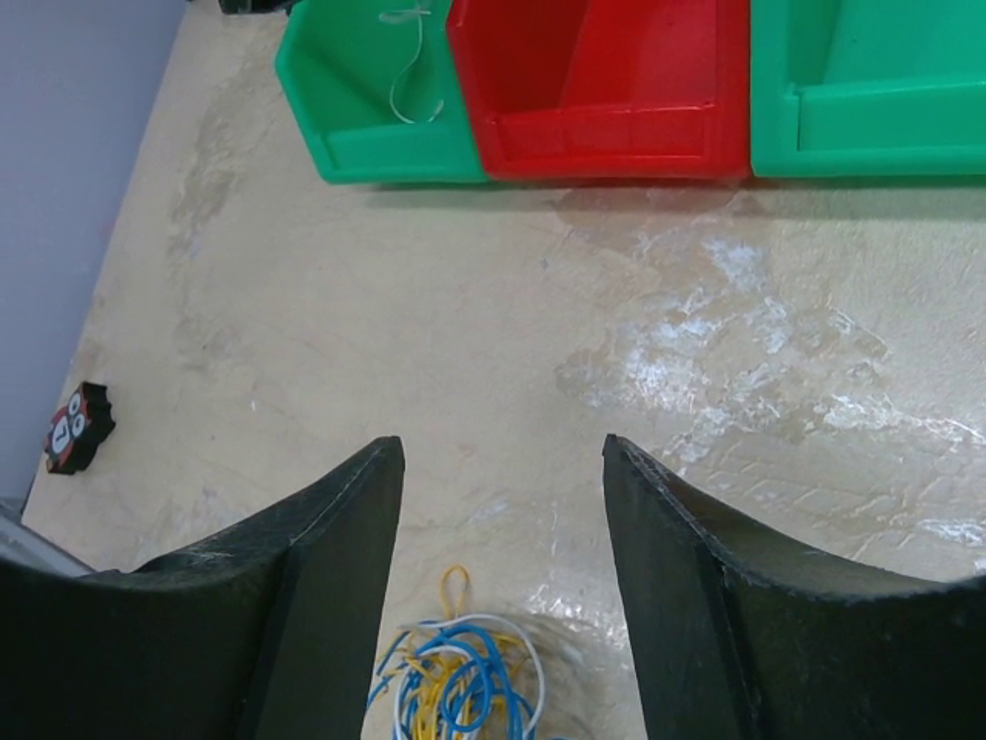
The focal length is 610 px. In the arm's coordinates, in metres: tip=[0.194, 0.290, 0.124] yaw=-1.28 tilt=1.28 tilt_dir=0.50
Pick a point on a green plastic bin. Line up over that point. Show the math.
Green plastic bin: pixel (347, 50)
Spot straight below the gripper: (660, 503)
Offset right in the picture ~ -0.135 m
Offset up in the picture ~ 0.253 m
Picture right, in the arm's axes = (cos(yaw), sin(yaw)) = (cos(-1.28), sin(-1.28)) = (0.287, -0.958)
Picture up, in the arm's axes = (-sin(yaw), cos(yaw)) = (0.958, 0.287)
Move = offset right * picture right + offset up * picture up = -0.135 * (0.287, -0.958) + 0.253 * (0.958, 0.287) = (0.204, 0.202) m
Goal = tip + move = (0.194, 0.290) + (0.204, 0.202) = (0.398, 0.492) m
Distance to move = sqrt(0.204**2 + 0.202**2) = 0.287 m
Lined up before the move (within 0.02 m)? 0.287 >= 0.02, so no
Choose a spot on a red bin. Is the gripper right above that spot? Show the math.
Red bin: pixel (583, 88)
Spot straight below the gripper: (660, 503)
Offset right in the picture ~ -0.016 m
Offset up in the picture ~ 0.201 m
Picture right, in the arm's axes = (cos(yaw), sin(yaw)) = (cos(-1.28), sin(-1.28)) = (0.287, -0.958)
Picture up, in the arm's axes = (-sin(yaw), cos(yaw)) = (0.958, 0.287)
Move = offset right * picture right + offset up * picture up = -0.016 * (0.287, -0.958) + 0.201 * (0.958, 0.287) = (0.188, 0.073) m
Goal = tip + move = (0.194, 0.290) + (0.188, 0.073) = (0.382, 0.363) m
Distance to move = sqrt(0.188**2 + 0.073**2) = 0.202 m
Lined up (within 0.02 m)? 0.202 >= 0.02, so no
